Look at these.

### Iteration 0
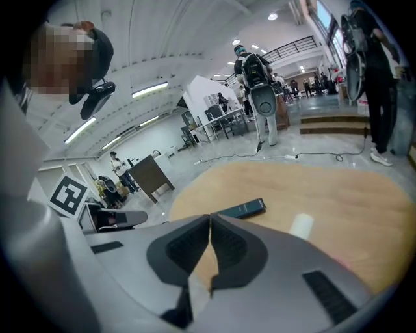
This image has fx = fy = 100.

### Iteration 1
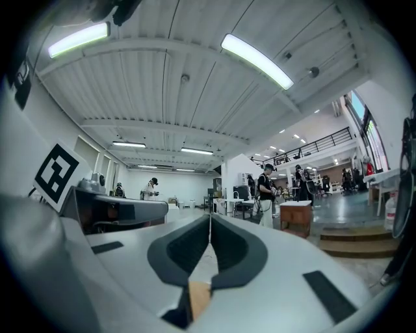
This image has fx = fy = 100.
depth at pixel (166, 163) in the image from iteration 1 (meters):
5.05
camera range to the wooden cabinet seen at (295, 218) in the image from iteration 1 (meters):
1.44
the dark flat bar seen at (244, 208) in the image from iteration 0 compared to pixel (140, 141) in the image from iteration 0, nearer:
dark flat bar seen at (244, 208) in the image from iteration 0
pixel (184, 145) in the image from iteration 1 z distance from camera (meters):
3.67
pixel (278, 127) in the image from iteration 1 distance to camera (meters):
2.22
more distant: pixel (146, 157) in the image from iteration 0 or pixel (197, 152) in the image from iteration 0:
pixel (197, 152) in the image from iteration 0
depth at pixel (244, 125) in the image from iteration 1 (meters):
2.54
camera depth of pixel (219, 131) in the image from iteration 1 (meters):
2.83
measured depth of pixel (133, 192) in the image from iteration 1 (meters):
4.61
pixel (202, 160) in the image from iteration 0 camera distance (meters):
2.41
